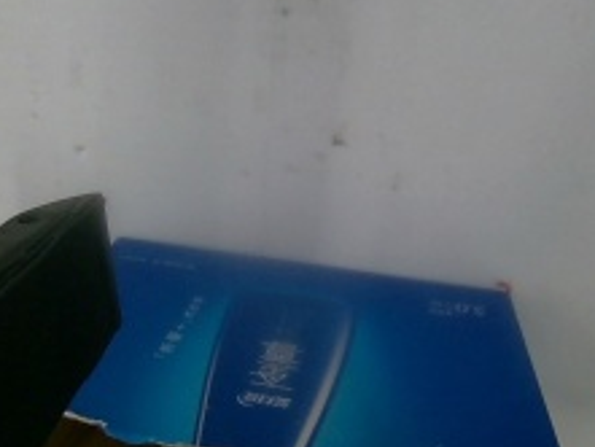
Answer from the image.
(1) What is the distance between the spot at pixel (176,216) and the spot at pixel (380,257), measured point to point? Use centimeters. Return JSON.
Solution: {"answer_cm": 12.8}
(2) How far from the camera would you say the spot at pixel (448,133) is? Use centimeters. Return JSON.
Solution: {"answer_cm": 32.0}
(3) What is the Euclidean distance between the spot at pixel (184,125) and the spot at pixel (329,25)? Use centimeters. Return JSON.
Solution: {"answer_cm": 10.2}
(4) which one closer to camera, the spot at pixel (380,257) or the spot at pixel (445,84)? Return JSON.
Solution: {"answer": "spot at pixel (445,84)"}
